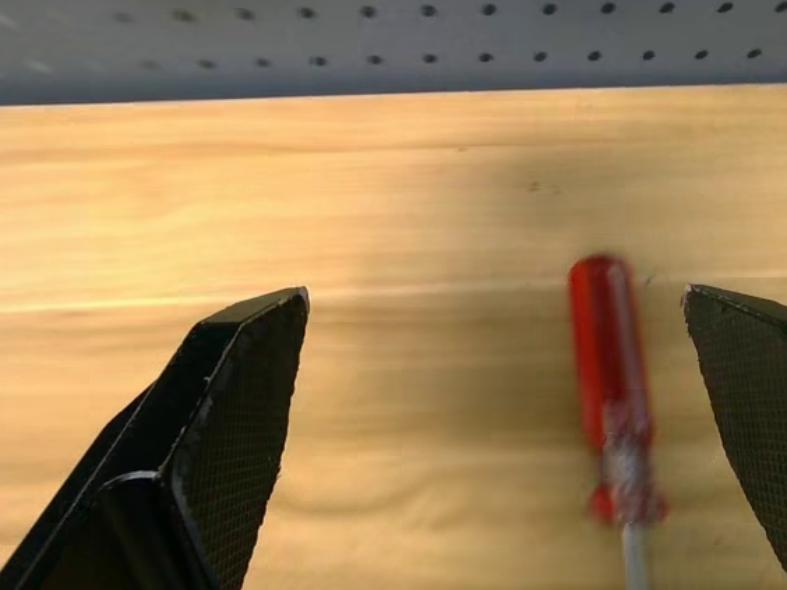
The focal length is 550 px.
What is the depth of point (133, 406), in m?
0.065
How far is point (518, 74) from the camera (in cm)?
28.3
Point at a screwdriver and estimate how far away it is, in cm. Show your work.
Pixel: (618, 426)
Edge pixels: (583, 427), (651, 418)
Size in the image = √((651 − 583)² + (427 − 418)²) = 69 px
Actual size ≈ 2.3 cm
Distance from the camera = focal length × actual size ÷ size in the image = 550 × 2.3 ÷ 69 = 18.3 cm
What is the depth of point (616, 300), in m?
0.201
